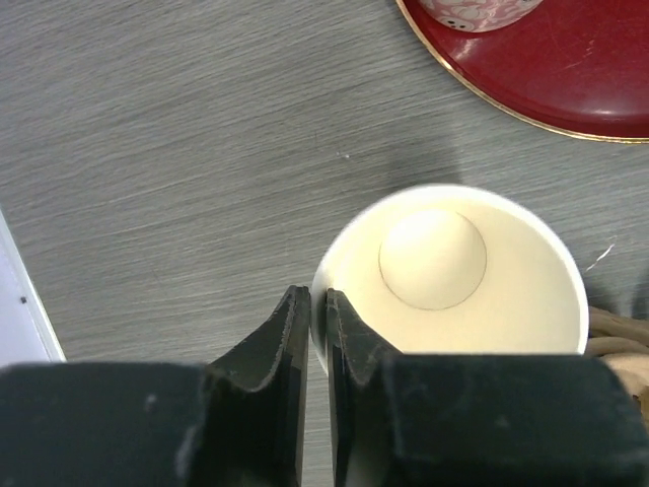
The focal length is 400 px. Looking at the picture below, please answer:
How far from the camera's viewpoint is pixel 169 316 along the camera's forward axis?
31.7 centimetres

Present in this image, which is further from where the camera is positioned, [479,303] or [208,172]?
[208,172]

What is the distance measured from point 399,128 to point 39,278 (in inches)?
12.32

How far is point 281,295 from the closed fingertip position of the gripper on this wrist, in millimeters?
151

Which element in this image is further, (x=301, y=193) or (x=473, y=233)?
(x=301, y=193)

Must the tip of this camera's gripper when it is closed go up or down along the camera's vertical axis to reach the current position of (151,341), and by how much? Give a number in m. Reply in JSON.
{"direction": "down", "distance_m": 0.060}

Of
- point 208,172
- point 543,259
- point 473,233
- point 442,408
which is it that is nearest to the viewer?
point 442,408

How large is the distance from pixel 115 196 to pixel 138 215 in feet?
0.074

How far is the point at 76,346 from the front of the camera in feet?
1.117

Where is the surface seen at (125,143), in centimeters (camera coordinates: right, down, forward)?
(-14.5, -7.4, 28.6)

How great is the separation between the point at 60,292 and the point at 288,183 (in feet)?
0.720

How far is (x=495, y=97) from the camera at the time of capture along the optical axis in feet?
0.723

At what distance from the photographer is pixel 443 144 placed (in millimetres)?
251

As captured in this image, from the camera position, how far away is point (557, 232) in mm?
254

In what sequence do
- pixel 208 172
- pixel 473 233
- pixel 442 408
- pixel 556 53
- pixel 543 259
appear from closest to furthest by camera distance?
pixel 442 408, pixel 543 259, pixel 473 233, pixel 556 53, pixel 208 172

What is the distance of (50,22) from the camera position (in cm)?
27.3

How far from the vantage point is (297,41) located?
25.0 cm

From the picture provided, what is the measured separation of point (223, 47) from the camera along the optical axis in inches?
10.15

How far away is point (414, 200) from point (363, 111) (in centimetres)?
13.1

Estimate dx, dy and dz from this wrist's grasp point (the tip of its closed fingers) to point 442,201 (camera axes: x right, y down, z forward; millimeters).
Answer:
(48, -35, 2)

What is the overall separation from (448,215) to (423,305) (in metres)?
0.048

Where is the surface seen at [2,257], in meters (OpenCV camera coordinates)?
(-0.271, 0.010, 0.331)

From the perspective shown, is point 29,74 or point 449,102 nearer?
point 449,102

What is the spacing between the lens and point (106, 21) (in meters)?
0.266

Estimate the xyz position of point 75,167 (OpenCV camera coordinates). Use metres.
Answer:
(-0.189, -0.059, 0.297)

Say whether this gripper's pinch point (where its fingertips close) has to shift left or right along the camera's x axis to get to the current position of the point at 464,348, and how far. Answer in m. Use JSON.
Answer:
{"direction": "right", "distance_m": 0.065}

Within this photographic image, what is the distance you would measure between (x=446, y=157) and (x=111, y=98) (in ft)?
0.772
